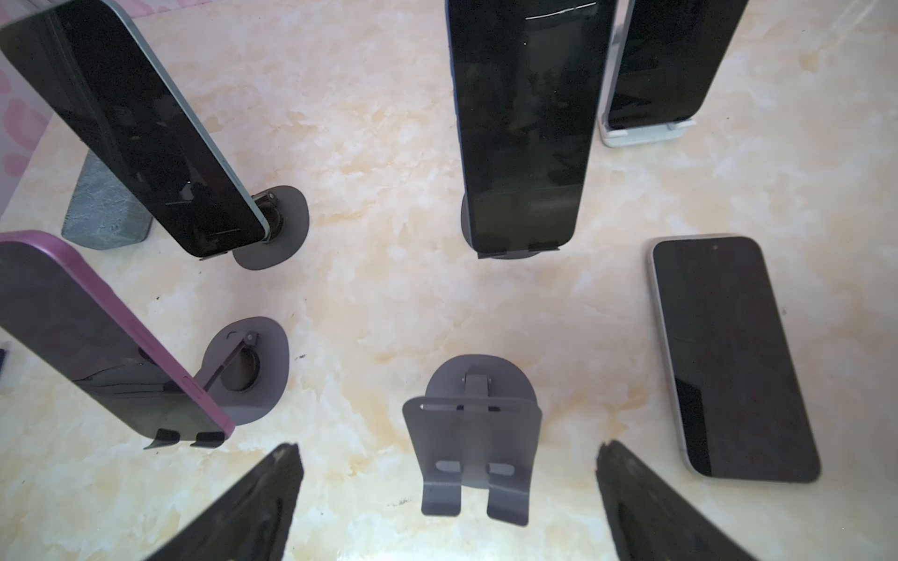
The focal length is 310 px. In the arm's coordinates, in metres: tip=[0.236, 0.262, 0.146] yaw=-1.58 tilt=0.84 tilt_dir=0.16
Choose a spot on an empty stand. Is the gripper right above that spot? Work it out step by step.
Empty stand: at (473, 438)
Where the gripper would land: (468, 443)
Offset right in the picture ≈ 0.003 m
Offset up in the picture ≈ 0.002 m
Picture right, in the arm's axes = (cos(yaw), sin(yaw)) = (cos(-1.58), sin(-1.58)) = (-0.009, -1.000)
Picture up, in the arm's axes = (-sin(yaw), cos(yaw)) = (1.000, -0.009)
Move = offset right * picture right + offset up * picture up = 0.003 * (-0.009, -1.000) + 0.002 * (1.000, -0.009) = (0.002, -0.003) m
New position = tip + move = (0.236, 0.262) + (0.002, -0.003) = (0.238, 0.259) m
Distance to move = sqrt(0.002^2 + (-0.003)^2) = 0.004 m
Lined up (within 0.02 m)? 0.004 < 0.02, so yes
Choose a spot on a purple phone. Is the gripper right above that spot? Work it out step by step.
Purple phone: at (106, 340)
Where the gripper would land: (468, 443)
Offset right in the picture ≈ -0.174 m
Offset up in the picture ≈ 0.041 m
Picture right, in the arm's axes = (cos(yaw), sin(yaw)) = (cos(-1.58), sin(-1.58)) = (-0.009, -1.000)
Picture up, in the arm's axes = (-sin(yaw), cos(yaw)) = (1.000, -0.009)
Move = offset right * picture right + offset up * picture up = -0.174 * (-0.009, -1.000) + 0.041 * (1.000, -0.009) = (0.043, 0.174) m
New position = tip + move = (0.236, 0.262) + (0.043, 0.174) = (0.279, 0.436) m
Distance to move = sqrt(0.043^2 + 0.174^2) = 0.179 m
Lined up (within 0.02 m)? 0.179 >= 0.02, so no
